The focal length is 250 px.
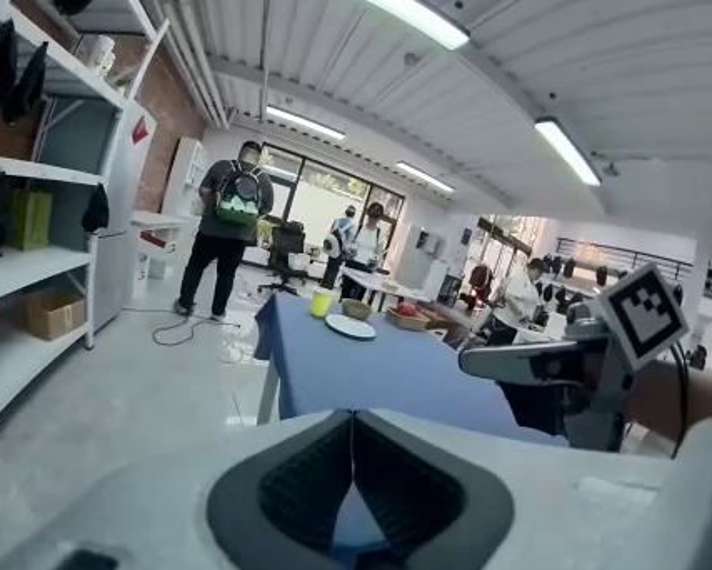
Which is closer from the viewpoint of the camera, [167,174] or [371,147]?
[167,174]

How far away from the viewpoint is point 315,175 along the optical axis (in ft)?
16.65

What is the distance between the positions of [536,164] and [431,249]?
3.13 meters

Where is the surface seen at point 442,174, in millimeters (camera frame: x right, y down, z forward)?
(1657, -2122, 4461)

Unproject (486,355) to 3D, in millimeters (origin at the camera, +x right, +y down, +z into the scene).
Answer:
(117, 63, 207)

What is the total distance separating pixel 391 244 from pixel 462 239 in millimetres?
1875

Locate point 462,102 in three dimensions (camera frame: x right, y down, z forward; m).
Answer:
(1.185, -2.023, 2.321)

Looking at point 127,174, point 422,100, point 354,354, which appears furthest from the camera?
point 422,100

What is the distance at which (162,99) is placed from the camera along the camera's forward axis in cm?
205.1

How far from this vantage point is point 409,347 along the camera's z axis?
75.9cm

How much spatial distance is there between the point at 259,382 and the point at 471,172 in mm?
4459

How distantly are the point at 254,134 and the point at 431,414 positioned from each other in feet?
18.22

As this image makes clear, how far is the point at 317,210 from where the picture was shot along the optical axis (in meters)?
5.27

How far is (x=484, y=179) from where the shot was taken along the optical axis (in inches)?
160.78

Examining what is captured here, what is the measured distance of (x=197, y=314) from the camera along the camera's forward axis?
2170mm

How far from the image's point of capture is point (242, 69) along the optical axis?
247.8cm

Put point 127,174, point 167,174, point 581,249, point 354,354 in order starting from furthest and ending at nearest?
point 581,249 > point 167,174 > point 127,174 > point 354,354

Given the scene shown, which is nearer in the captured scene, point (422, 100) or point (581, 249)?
point (422, 100)

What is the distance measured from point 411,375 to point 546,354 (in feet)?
1.38

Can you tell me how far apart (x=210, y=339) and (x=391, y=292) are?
5.105ft

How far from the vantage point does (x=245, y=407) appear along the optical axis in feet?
4.28

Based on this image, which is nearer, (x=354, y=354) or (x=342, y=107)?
(x=354, y=354)

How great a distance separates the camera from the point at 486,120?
2482 mm
